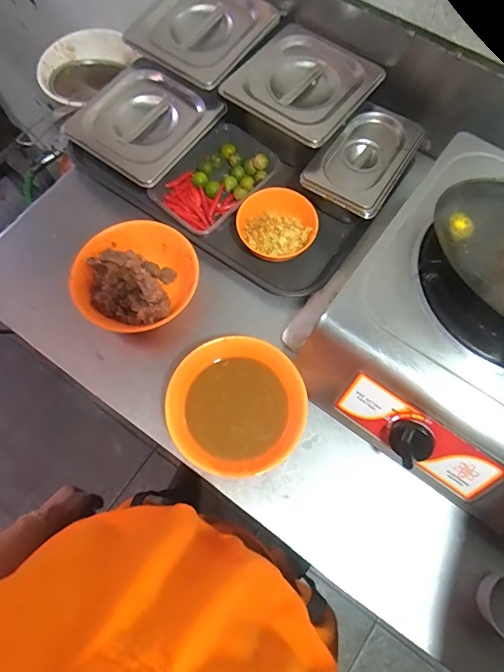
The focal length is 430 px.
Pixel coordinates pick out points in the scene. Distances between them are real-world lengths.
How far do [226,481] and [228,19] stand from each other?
65.3cm

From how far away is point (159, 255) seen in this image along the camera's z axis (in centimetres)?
58.6

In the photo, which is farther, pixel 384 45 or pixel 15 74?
pixel 15 74

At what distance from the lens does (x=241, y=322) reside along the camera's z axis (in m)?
0.588

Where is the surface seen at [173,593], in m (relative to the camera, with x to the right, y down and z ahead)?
(-0.052, 0.172, 0.287)

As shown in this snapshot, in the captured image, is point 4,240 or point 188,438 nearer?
point 188,438

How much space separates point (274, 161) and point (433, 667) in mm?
1345

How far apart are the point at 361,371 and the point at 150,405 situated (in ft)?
0.911

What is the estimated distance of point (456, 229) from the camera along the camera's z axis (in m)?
0.459

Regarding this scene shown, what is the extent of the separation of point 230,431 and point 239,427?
0.012 m

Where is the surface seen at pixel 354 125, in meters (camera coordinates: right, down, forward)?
(0.145, -0.298, 0.610)

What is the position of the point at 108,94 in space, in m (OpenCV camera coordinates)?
(-0.210, -0.352, 0.627)

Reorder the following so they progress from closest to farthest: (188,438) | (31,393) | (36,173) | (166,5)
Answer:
(188,438) → (166,5) → (36,173) → (31,393)

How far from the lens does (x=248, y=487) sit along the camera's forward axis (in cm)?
49.7

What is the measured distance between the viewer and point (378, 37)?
0.631 metres

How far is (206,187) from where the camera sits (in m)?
0.624

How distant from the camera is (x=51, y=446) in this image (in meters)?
1.461

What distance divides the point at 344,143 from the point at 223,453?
450mm

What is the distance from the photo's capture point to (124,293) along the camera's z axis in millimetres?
550

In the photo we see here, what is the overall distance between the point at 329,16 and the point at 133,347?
560mm

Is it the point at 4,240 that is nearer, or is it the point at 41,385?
the point at 4,240

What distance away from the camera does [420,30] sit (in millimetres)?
553

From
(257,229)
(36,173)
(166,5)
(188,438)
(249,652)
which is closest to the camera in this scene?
(249,652)
